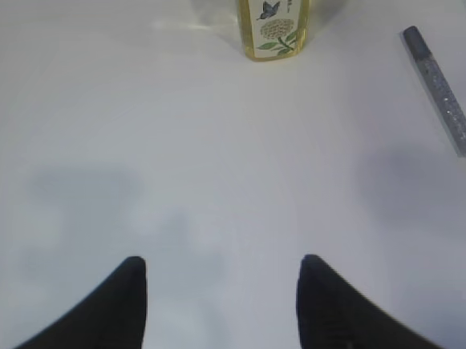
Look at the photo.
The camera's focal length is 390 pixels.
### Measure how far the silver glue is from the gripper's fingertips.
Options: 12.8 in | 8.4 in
12.8 in

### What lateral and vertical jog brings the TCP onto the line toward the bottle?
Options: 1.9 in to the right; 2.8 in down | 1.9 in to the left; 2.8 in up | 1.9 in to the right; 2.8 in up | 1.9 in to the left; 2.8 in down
1.9 in to the right; 2.8 in up

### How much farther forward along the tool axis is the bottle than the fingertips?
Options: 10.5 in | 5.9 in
10.5 in

